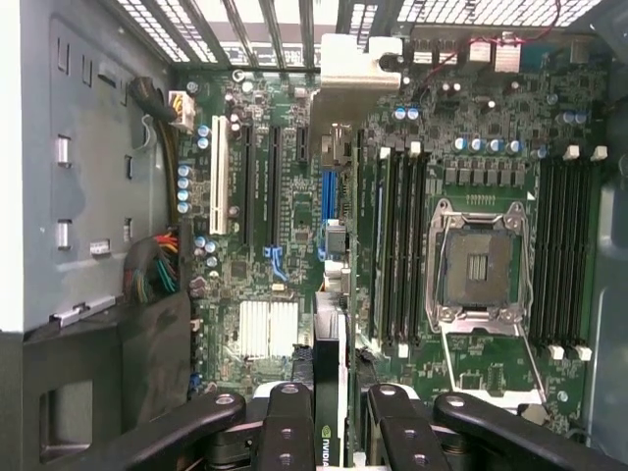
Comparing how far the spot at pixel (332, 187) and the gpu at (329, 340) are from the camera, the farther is the spot at pixel (332, 187).
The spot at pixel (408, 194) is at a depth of 0.290 meters.
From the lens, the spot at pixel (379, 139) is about 0.291 meters away.
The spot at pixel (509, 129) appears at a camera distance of 0.289 meters.
